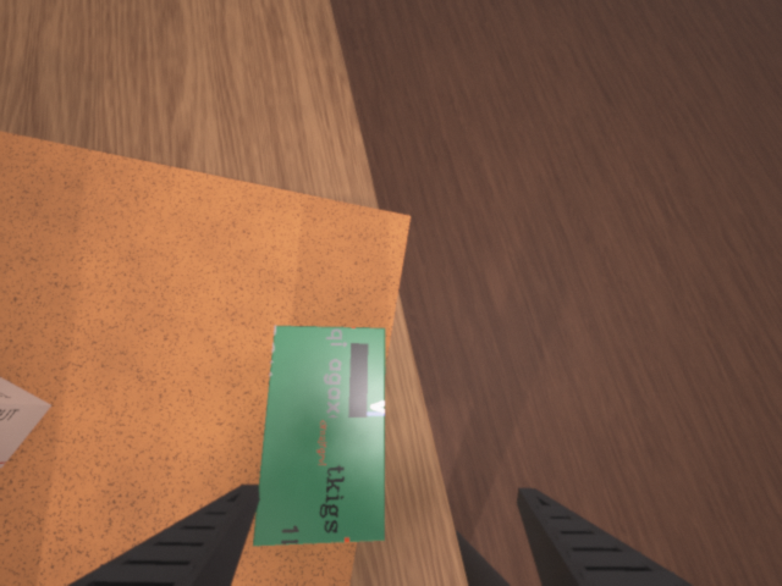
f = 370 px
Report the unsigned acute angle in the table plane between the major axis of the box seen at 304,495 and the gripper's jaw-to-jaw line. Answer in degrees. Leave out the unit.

89

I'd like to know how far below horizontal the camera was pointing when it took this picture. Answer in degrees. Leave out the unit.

70

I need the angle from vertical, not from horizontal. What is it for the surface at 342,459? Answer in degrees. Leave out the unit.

90

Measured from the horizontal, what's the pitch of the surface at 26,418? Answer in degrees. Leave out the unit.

90

